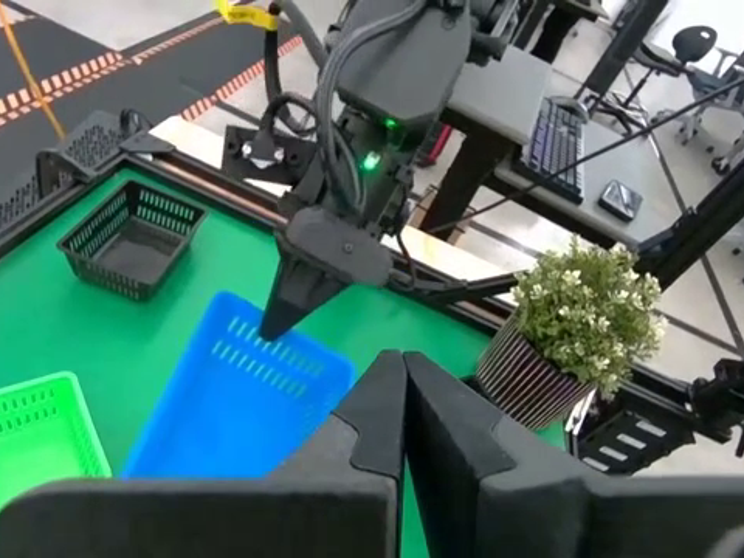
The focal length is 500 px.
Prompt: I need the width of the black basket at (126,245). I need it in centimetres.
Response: 11.0 cm

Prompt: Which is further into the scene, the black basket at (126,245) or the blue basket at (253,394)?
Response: the black basket

